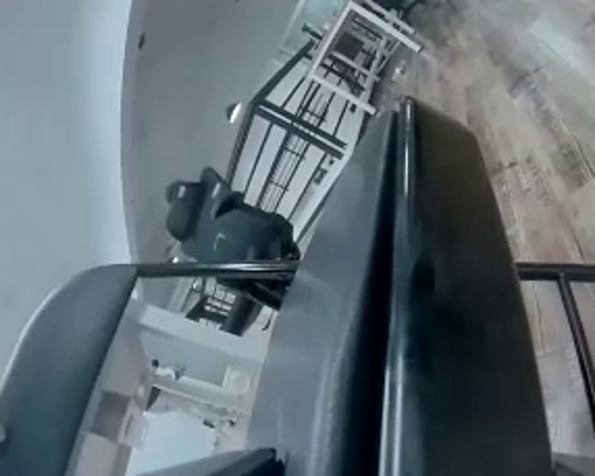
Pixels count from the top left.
- pixel (531, 129) vs pixel (431, 69) closest: Pixel (531, 129)
- measured depth of pixel (469, 13): 1.72 m
- direct distance pixel (471, 80)–pixel (558, 100): 0.68 m
- pixel (462, 30) minus pixel (471, 80) depth: 0.46 m
- pixel (221, 242) camera depth: 1.80 m
- pixel (558, 100) depth value: 0.63 m
- est. distance pixel (462, 30) to pixel (469, 13): 0.21 m
